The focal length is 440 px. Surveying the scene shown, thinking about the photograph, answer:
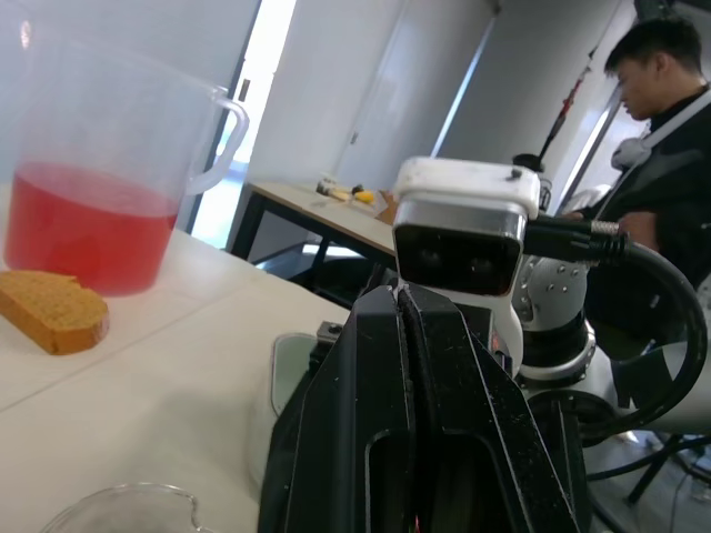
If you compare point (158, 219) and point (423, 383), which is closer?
point (423, 383)

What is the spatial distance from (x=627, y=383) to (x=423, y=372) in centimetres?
34.7

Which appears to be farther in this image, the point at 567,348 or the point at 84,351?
the point at 84,351

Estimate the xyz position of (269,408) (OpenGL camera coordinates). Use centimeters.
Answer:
(-6.1, -9.8, -30.6)

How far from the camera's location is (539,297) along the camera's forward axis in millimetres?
276

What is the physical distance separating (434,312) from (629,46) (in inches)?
51.08

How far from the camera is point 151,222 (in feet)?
1.62

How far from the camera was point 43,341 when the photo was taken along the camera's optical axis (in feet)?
1.22

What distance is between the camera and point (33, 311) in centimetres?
38.0

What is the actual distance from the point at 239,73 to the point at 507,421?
4.385 feet

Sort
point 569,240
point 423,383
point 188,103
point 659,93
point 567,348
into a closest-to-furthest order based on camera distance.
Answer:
1. point 423,383
2. point 569,240
3. point 567,348
4. point 188,103
5. point 659,93

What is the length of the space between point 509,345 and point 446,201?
0.249ft

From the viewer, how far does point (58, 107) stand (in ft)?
1.38

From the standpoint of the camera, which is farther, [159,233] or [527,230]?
[159,233]

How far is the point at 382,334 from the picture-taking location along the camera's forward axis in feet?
0.23

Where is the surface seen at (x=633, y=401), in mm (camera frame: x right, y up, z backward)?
(213, -102, -331)

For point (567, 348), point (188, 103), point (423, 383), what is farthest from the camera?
point (188, 103)

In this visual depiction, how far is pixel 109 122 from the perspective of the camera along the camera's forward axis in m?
0.44

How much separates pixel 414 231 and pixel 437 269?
20 millimetres

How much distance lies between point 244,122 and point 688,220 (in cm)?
91.4

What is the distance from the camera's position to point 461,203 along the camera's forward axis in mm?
141

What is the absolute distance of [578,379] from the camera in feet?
1.06

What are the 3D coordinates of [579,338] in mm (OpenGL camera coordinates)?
(157, -49, -304)
